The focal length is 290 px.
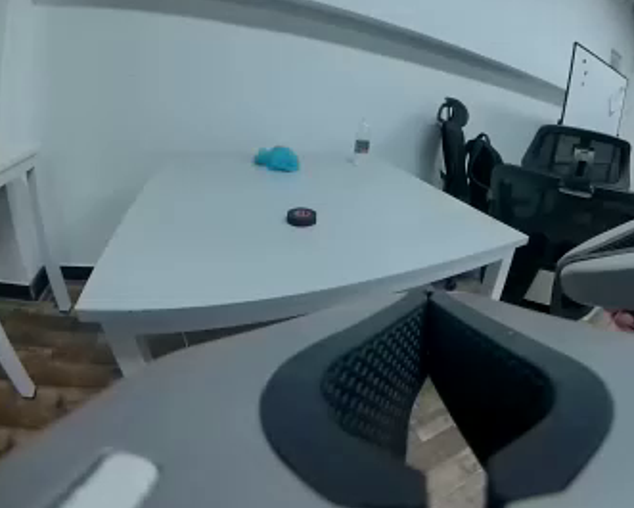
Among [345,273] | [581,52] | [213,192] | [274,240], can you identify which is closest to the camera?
[345,273]

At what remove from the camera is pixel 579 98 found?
1220 mm

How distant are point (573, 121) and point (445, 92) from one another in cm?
98.7

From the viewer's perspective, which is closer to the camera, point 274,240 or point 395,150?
point 274,240

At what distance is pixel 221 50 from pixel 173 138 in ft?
1.496

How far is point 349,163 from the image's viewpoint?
130.3 centimetres

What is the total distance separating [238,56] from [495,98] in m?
1.759

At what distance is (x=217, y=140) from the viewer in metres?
1.358

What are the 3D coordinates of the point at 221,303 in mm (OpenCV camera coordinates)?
(-149, 79, 488)

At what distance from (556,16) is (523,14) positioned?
503 mm

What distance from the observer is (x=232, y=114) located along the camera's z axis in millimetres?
1312

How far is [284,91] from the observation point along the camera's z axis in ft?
4.286

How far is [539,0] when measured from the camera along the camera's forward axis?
112.9 cm

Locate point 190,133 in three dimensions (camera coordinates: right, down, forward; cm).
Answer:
(-61.7, -51.5, 131.4)

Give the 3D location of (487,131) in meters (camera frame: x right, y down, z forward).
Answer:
(1.231, -0.871, 1.736)

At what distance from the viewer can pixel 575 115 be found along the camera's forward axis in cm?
128.6

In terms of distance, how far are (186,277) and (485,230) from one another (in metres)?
0.731

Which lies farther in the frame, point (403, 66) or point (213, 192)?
point (403, 66)

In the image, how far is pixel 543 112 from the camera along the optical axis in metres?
1.809

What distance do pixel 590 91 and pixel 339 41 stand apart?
6.170ft

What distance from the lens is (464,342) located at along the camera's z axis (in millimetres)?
87

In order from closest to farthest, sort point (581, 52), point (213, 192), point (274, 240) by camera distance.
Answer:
point (274, 240) < point (213, 192) < point (581, 52)

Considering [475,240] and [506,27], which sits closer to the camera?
[475,240]
